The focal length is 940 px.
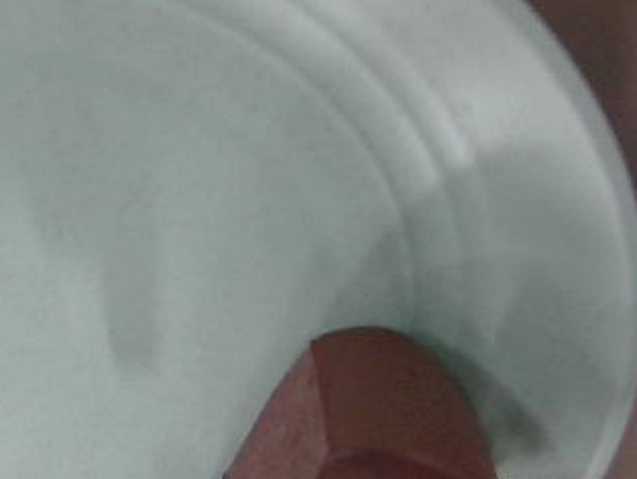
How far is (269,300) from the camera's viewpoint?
0.161m

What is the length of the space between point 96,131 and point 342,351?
0.180ft

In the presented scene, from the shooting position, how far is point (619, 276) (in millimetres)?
138

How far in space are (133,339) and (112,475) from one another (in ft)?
0.115

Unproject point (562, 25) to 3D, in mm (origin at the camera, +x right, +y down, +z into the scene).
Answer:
(36, -32, 142)

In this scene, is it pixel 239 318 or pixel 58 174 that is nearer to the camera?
pixel 58 174

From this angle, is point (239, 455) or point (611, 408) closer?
point (611, 408)

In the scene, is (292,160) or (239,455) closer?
(292,160)

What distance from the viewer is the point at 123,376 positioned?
16.6cm

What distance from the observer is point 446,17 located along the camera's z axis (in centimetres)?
11.5

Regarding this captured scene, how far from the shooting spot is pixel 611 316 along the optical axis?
0.473 feet

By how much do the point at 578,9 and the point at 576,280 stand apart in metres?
0.040

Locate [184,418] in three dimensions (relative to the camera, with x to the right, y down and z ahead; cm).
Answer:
(-2.5, 3.3, 17.5)

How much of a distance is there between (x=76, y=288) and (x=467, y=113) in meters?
0.069

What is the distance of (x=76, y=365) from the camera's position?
0.163m

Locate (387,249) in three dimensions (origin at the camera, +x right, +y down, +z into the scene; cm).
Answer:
(1.1, 0.2, 15.8)

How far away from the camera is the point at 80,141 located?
0.138 metres

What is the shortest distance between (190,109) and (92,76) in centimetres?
1.5

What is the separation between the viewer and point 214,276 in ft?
0.513

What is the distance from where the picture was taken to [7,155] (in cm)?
13.7

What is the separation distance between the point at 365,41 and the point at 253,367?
6.6 cm
